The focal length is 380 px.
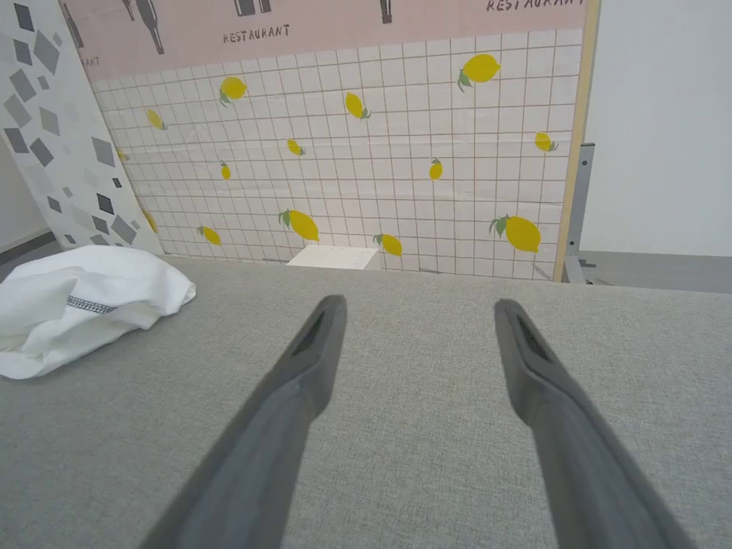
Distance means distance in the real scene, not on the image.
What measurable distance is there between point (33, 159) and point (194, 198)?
670 millimetres

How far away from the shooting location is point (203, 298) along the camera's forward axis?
44.8 centimetres

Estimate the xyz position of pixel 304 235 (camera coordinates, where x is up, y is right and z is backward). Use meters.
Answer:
(0.110, -0.172, -1.096)

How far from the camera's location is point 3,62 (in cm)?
116.6

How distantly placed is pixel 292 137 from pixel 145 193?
1.946 feet

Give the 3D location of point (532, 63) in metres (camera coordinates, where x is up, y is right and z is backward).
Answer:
(0.406, 0.320, -0.678)

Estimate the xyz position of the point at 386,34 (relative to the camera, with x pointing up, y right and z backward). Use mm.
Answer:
(491, 44, -754)

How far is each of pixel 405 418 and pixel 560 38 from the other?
0.741 meters

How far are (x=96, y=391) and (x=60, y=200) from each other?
4.691 feet

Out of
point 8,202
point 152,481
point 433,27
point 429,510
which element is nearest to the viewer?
point 429,510

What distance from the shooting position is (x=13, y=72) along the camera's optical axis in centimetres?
117.2

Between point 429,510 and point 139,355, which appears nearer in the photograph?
point 429,510

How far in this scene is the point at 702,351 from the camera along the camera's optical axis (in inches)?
10.33

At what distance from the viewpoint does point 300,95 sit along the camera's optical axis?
88.7cm

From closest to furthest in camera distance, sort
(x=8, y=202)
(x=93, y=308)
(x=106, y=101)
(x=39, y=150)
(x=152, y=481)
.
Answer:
(x=152, y=481)
(x=93, y=308)
(x=106, y=101)
(x=39, y=150)
(x=8, y=202)

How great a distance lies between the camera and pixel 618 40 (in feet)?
2.339

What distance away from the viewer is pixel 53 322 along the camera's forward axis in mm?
349

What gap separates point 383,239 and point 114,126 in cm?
85.8

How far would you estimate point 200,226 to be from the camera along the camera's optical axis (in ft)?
4.036

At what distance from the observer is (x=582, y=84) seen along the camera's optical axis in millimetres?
663

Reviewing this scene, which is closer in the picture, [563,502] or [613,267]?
[563,502]

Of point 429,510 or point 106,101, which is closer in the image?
point 429,510

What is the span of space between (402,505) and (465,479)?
0.125 feet
